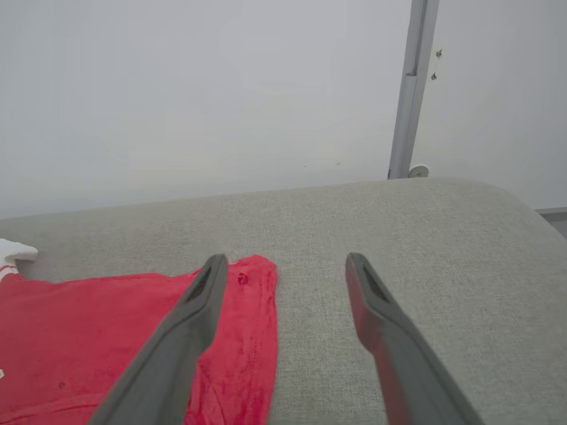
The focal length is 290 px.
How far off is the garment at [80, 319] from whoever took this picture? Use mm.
Around 256 millimeters

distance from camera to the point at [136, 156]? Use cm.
Around 55.3 centimeters

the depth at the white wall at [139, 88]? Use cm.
Around 48.2 centimeters

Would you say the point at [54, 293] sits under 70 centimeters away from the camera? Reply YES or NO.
YES

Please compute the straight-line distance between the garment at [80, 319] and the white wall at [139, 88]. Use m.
Around 0.384 meters

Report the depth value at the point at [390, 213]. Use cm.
Around 35.4 centimeters

